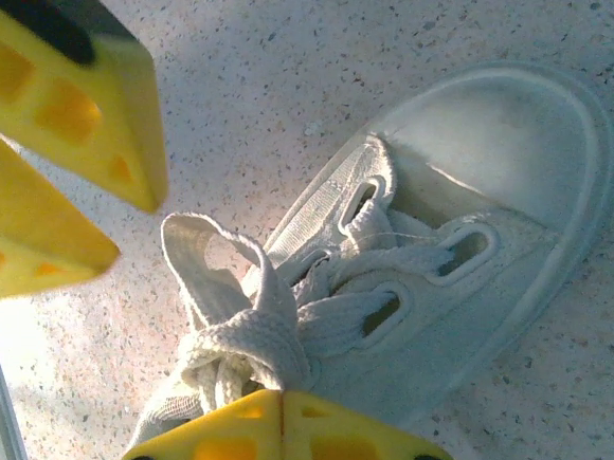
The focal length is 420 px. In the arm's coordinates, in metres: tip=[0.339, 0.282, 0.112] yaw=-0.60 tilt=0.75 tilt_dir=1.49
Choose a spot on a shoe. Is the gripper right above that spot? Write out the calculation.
Shoe: pixel (427, 245)
Going straight down, the gripper lands at: (325, 394)
Error right in the image ≈ 0.029 m
Error up in the image ≈ 0.042 m
Image right, in the arm's axes = (cos(yaw), sin(yaw)) = (cos(-0.60), sin(-0.60)) = (0.825, -0.565)
Image up, in the arm's axes = (-sin(yaw), cos(yaw)) = (0.565, 0.825)
Move = error right * image right + error up * image up = 0.029 * (0.825, -0.565) + 0.042 * (0.565, 0.825) = (0.048, 0.018) m
Target = tip + move = (0.339, 0.282) + (0.048, 0.018) = (0.387, 0.300) m
Length of the move = sqrt(0.048^2 + 0.018^2) = 0.051 m
Lined up (within 0.02 m)? 0.051 >= 0.02, so no
